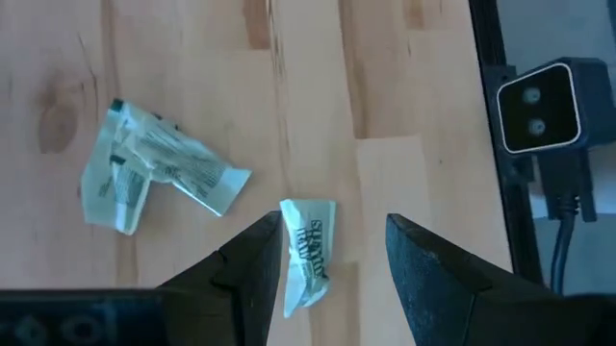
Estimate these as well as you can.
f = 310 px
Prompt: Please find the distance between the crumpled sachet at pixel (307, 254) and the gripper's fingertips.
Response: About 2.3 in straight-line.

